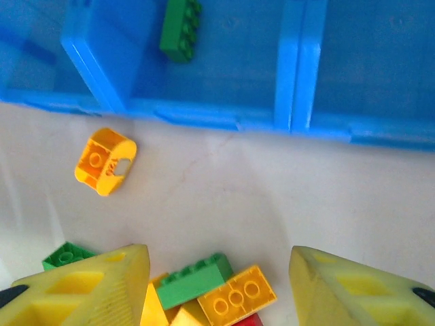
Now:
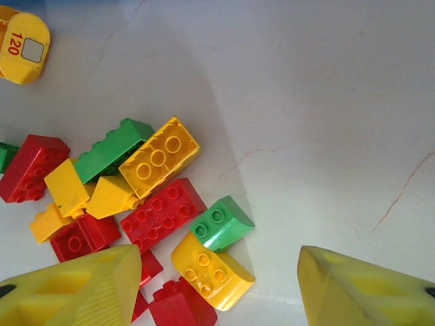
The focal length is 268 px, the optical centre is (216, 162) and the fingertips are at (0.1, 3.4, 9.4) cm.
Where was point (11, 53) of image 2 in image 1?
[107, 175]
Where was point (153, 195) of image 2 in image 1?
out of view
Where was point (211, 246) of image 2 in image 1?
out of view
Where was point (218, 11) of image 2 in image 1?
[299, 165]
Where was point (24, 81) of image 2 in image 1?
[110, 193]
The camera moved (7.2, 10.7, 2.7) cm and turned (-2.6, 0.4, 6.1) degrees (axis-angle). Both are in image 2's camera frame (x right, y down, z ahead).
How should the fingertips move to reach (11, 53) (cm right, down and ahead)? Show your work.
Same point in image 1: (107, 175)
Lens distortion: small
Without the rotation = (107, 175) rotated by (2.6, -0.4, -6.1) degrees = (106, 174)
Disparity in y = 174 - 53 = 121 px
Pixels from centre = 174 - 162 = 12 px
Depth = (focal length · move down - pixels from centre · move ahead) / disparity = (268 · 10.7 - 12 · 2.7) / 121 = (2867.6 - 32.4) / 121 = 2835.2 / 121 = 23.4 cm
Right of the camera ≈ -18.1 cm
Down from the camera ≈ -9.7 cm
Offset = (right, down, depth) - fingertips = (-18.1, -9.7, 23.4) - (0.1, 3.4, 9.4) = (-18.2, -13.1, 14.0) cm
Would the fingertips close on that exact spot? no
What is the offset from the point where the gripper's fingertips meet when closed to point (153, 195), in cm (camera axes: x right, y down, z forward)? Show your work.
Same point in image 1: out of view, so can't triangulate
Depth by eye ≈ 20.7 cm
Right of the camera = (x - centre x) · depth / focal length = (153 - 216) · 20.7 / 268 = -4.9 cm
Down from the camera = (y - centre y) · depth / focal length = (195 - 162) · 20.7 / 268 = 2.5 cm
Offset = (right, down, depth) - fingertips = (-4.9, 2.5, 20.7) - (0.1, 3.4, 9.4) = (-5.0, -0.9, 11.3) cm
Would the fingertips close on that exact spot? no
